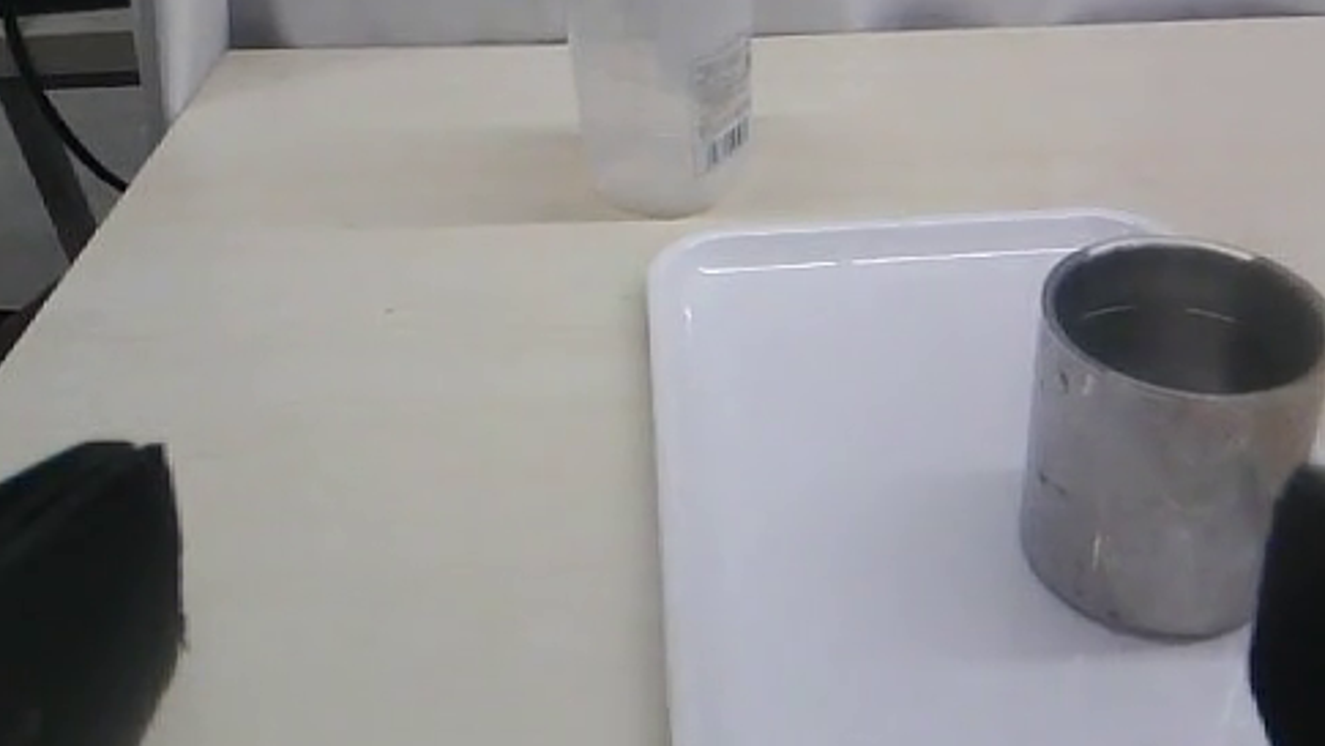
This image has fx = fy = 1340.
What's the depth of the white tray near (851, 586) in this frame? Answer: 36.3 cm
Along its longest axis, how long is the cup near (1178, 435)? Answer: 10.2 cm
Depth to the pale worktop near (389, 476), please. Answer: 40.7 cm
